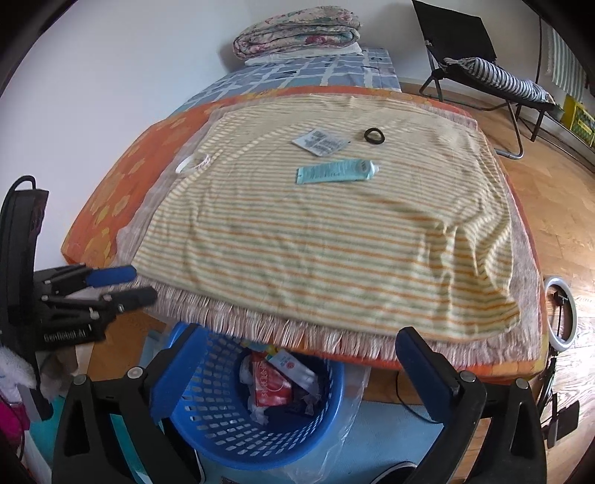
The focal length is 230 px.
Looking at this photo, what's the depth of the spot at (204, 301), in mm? 237 millimeters
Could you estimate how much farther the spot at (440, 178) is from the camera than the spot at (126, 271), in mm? 79 millimeters
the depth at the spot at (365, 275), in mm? 220 millimeters
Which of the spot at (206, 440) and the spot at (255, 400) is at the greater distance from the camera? the spot at (255, 400)
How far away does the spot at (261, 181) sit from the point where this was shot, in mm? 310 millimeters
